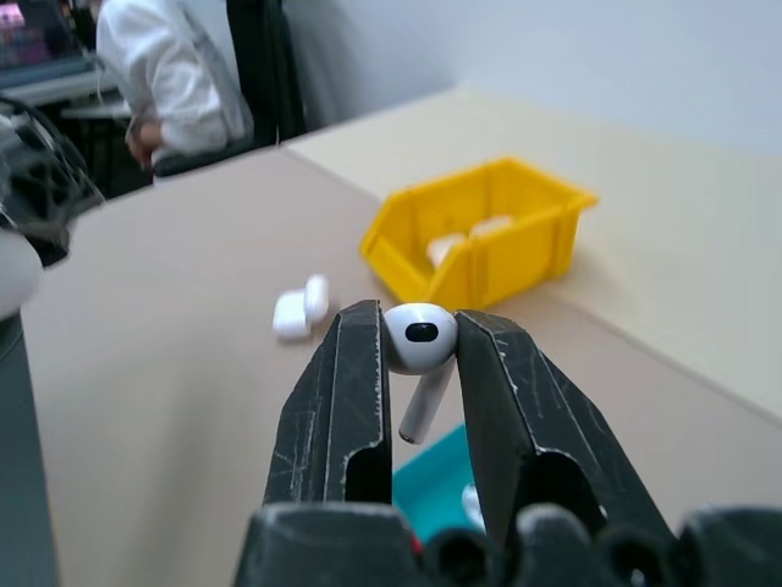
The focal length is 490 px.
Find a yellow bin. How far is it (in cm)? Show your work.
Position in the image: (493, 265)
Endpoints: (376, 271), (597, 200)
Span in pixels = √((597 − 376)² + (271 − 200)²) = 232 px
Actual span ≈ 18.8 cm
Distance = focal length × actual span / span in pixels = 490 × 18.8 / 232 = 39.7 cm
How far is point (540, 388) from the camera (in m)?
0.067
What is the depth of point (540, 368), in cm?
7.1
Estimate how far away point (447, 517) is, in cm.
26.3
